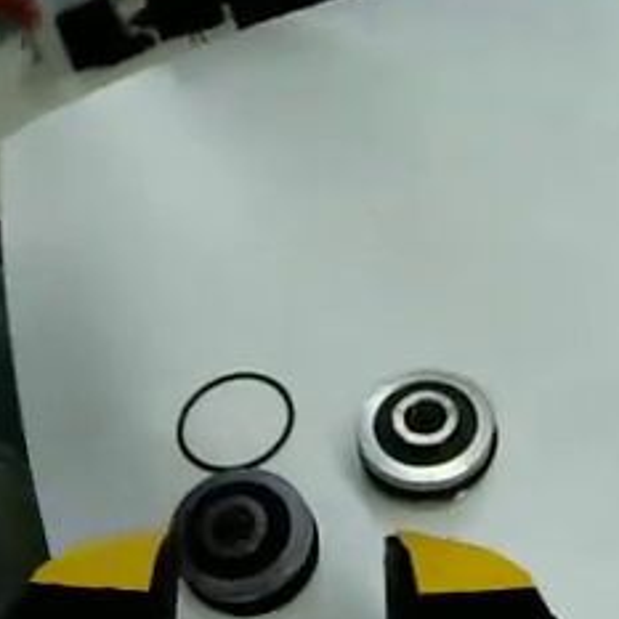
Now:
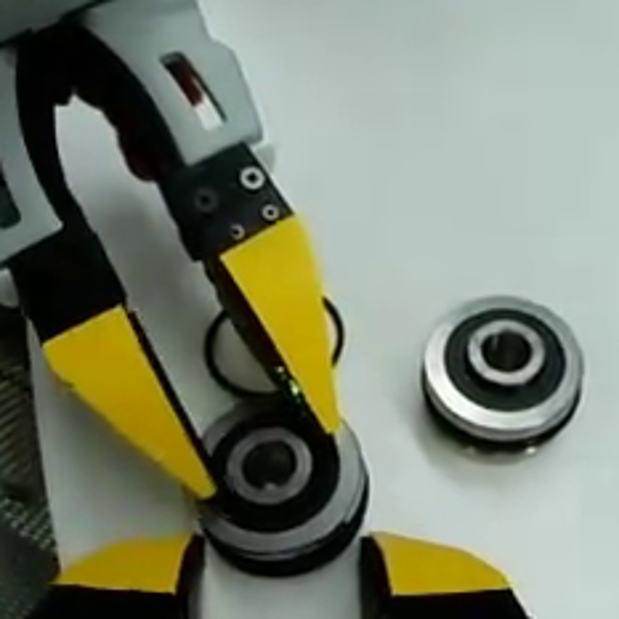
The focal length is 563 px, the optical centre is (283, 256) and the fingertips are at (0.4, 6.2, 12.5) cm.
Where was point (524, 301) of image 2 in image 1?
[442, 372]
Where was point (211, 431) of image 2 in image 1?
[184, 499]
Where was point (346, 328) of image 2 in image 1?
[295, 407]
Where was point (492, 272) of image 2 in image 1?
[420, 345]
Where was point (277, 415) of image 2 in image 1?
[238, 485]
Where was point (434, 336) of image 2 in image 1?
[365, 408]
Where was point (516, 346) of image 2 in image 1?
[434, 412]
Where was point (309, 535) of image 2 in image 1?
[266, 582]
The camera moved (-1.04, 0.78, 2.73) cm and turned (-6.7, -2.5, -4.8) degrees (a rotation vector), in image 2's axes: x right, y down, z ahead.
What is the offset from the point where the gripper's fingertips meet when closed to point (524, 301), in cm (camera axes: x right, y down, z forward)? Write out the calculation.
In image 1: (442, 372)
Lens distortion: too large to triangulate
Depth by eye: about 14.2 cm
Right of the camera: about 6.5 cm
Down from the camera: about 1.2 cm
Offset = (right, down, depth) - fingertips = (6.5, 1.2, 14.2) - (0.4, 6.2, 12.5) = (6.1, -5.0, 1.7) cm
Would the fingertips close on that exact spot? no
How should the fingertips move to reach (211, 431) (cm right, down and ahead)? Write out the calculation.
In image 1: (184, 499)
Lens distortion: too large to triangulate
Depth by eye: about 13.2 cm
Right of the camera: about -1.8 cm
Down from the camera: about 4.3 cm
Offset = (right, down, depth) - fingertips = (-1.8, 4.3, 13.2) - (0.4, 6.2, 12.5) = (-2.2, -1.9, 0.7) cm
Would the fingertips close on that exact spot? no
